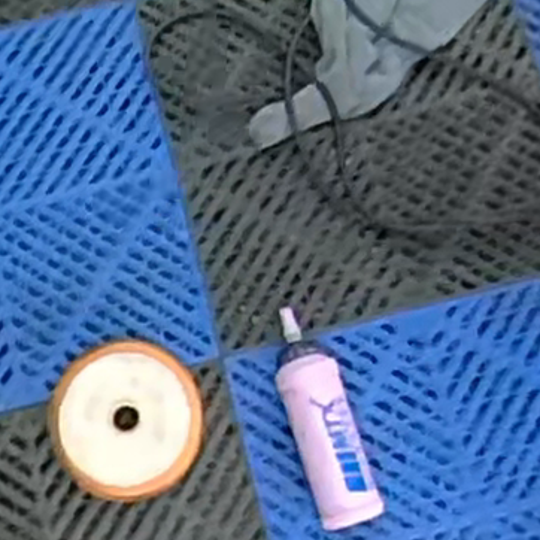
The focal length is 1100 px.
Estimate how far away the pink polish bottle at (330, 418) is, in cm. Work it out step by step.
Edge pixels: (284, 306), (355, 526)
Physical size ≈ 21.7 cm
Apparent size = √((355 − 284)² + (526 − 306)²) = 231 px
Depth = focal length × physical size / apparent size = 1100 × 21.7 / 231 = 103.3 cm
